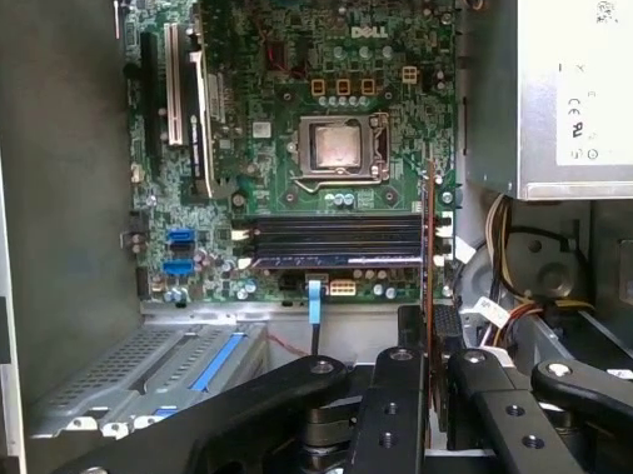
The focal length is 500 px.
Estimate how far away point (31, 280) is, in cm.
26.9
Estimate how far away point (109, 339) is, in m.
0.342
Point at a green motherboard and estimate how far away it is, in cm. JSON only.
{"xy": [322, 120], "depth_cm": 36.5}
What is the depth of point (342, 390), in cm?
10.9
